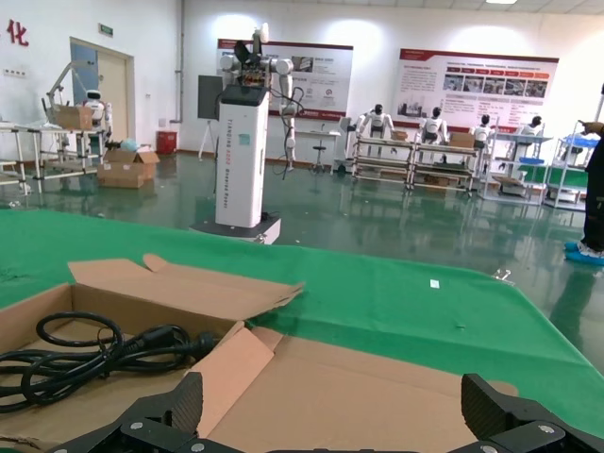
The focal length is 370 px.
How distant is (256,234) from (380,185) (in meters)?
3.808

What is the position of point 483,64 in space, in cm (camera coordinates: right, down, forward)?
(293.3, -268.0, 598.0)

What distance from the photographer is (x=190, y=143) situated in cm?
721.3

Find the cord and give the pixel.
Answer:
(75, 354)

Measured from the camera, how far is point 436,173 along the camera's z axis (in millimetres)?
5989

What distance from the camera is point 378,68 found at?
6.323 metres

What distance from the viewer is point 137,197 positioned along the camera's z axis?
14.051 feet

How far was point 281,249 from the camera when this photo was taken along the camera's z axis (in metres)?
0.810

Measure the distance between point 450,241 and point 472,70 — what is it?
3.859 meters

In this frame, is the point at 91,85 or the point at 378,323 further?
the point at 91,85

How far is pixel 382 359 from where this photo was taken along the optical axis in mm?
454

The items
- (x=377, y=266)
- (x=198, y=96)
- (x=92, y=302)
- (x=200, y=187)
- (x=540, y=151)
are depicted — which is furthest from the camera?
(x=198, y=96)

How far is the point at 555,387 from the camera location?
42.9cm

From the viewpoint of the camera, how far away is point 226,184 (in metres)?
2.605

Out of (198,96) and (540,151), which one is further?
(198,96)

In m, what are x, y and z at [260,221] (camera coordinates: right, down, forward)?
(-0.340, -0.057, 2.863)

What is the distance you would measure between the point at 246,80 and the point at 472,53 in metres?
5.009

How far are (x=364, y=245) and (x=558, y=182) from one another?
3.934 meters
